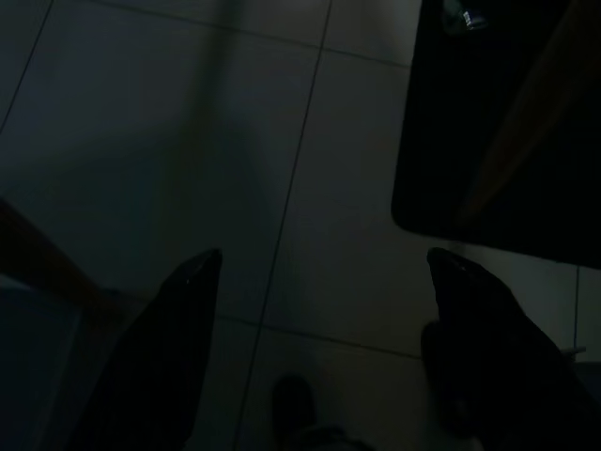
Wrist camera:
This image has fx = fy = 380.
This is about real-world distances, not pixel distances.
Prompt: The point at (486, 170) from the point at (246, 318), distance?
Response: 438mm.

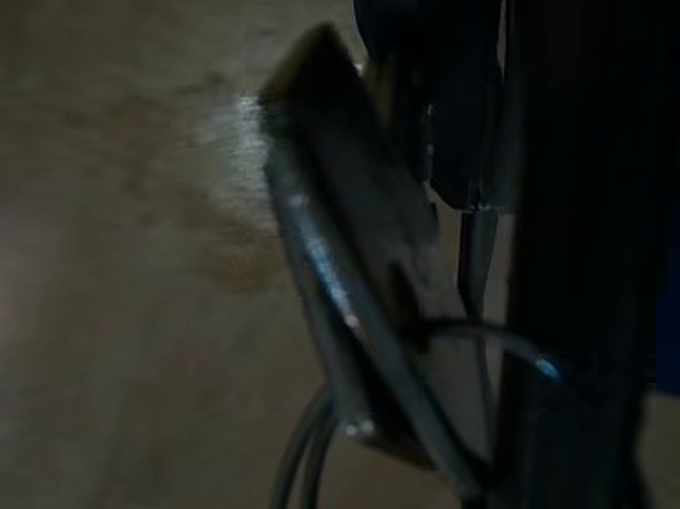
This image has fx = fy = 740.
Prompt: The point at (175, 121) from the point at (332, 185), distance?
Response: 221mm.

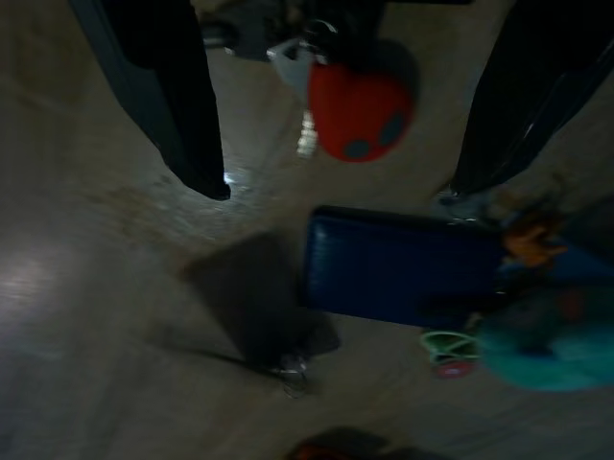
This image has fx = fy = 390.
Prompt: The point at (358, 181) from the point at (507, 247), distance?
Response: 112mm.

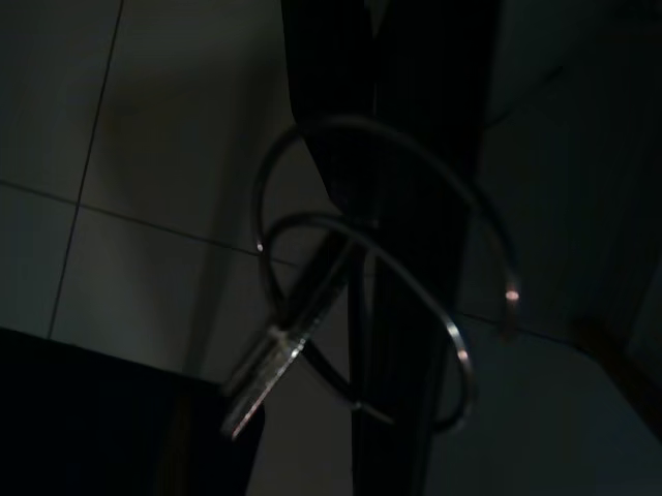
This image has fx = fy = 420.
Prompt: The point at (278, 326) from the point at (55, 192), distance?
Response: 725mm.

